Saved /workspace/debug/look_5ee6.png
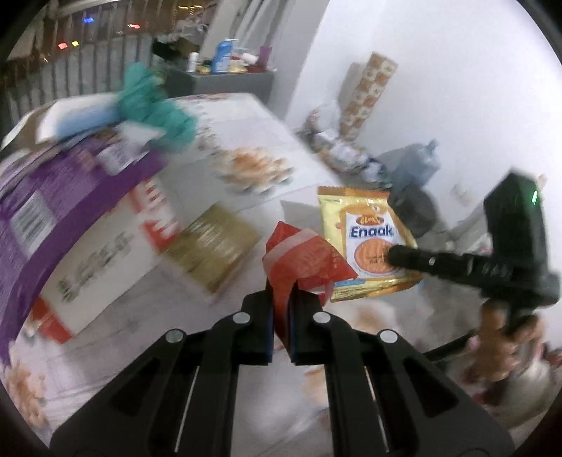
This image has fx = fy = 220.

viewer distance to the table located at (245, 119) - 0.37 m.
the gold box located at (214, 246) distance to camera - 0.15 m.
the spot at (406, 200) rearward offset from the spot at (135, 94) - 0.89 m.
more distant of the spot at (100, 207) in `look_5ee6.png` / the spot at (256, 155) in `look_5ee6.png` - The spot at (256, 155) in `look_5ee6.png`.
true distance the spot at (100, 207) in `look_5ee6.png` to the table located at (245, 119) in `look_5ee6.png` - 0.34 m.
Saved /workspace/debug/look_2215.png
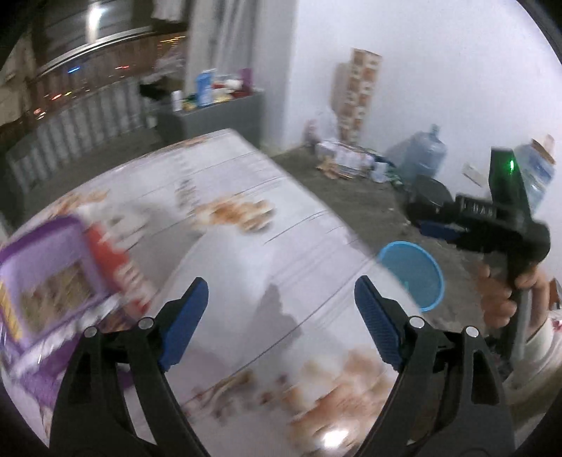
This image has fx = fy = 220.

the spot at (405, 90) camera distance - 1.07 m.
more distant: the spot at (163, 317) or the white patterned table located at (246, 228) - The white patterned table located at (246, 228).
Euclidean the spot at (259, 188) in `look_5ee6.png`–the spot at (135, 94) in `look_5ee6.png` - 0.17 m.
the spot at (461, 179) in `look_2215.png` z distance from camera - 1.09 m.
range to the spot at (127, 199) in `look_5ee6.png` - 0.14 m.
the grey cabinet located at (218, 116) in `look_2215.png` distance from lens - 0.95 m.
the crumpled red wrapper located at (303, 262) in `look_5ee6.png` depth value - 0.11 m.
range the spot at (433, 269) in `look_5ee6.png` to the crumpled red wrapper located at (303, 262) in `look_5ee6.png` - 0.11 m.
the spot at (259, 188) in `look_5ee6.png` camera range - 0.26 m.
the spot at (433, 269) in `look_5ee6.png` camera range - 0.13 m.
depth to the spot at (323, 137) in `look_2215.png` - 1.40 m.
